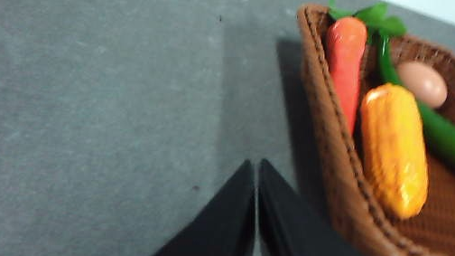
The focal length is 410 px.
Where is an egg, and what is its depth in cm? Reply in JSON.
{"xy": [422, 83], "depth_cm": 41.8}
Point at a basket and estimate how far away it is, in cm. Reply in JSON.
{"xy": [331, 154], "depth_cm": 25.2}
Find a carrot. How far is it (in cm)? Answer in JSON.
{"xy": [347, 67], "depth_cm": 37.1}
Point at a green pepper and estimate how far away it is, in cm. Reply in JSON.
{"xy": [449, 139], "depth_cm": 35.8}
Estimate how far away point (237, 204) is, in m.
0.09
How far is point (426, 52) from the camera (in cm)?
46.4
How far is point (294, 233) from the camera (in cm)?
8.1
